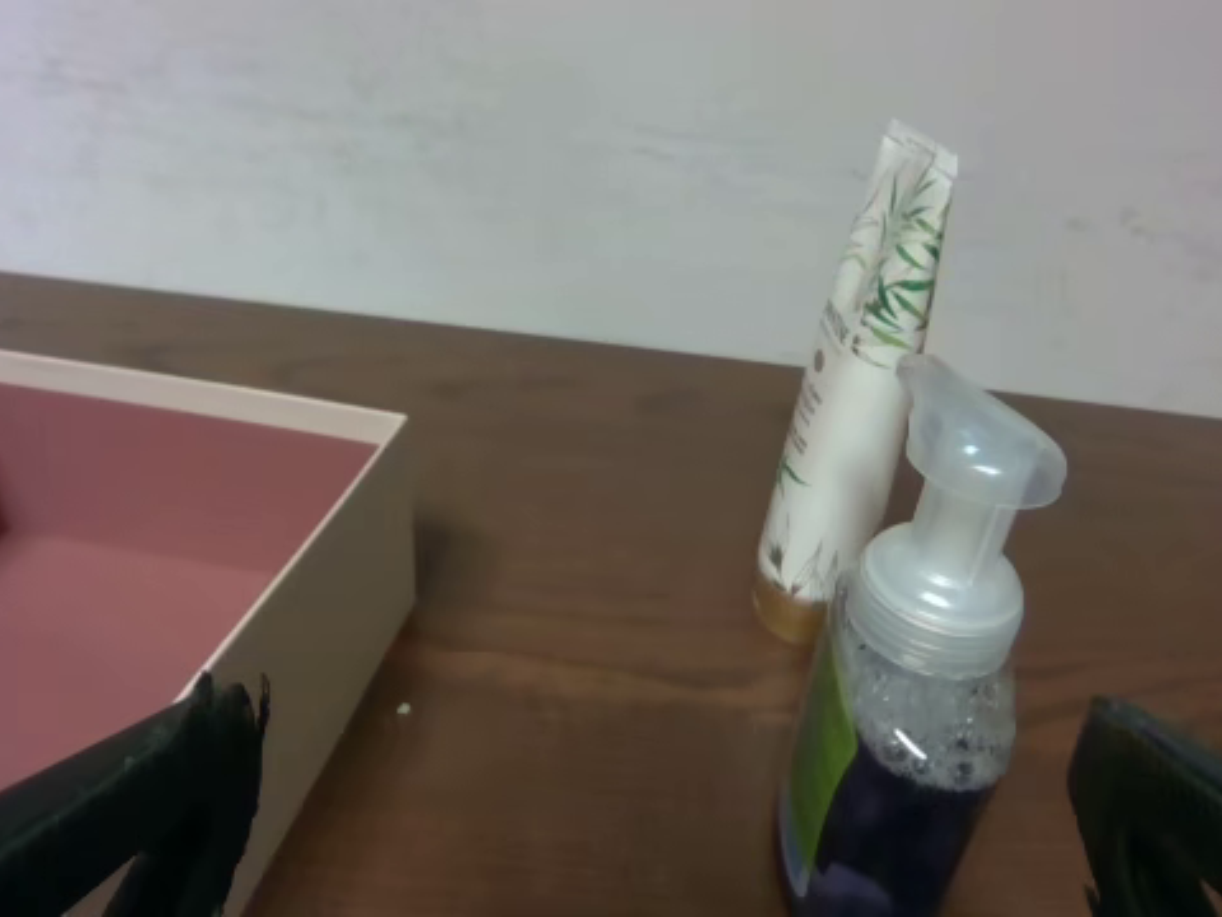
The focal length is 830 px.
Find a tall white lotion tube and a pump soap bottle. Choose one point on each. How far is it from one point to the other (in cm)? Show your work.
Tall white lotion tube: pixel (841, 447), depth ≈ 30.8 cm
Pump soap bottle: pixel (905, 739), depth ≈ 19.1 cm
Difference across the image ≈ 7.0 cm
Depth difference = 30.8 - 19.1 = 11.7 cm
Distance = √(difference across the image² + depth difference²) = √(7.0² + 11.7²) = 13.6 cm
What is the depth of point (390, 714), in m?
0.303
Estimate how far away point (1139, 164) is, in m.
0.529
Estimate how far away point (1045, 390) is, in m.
0.616
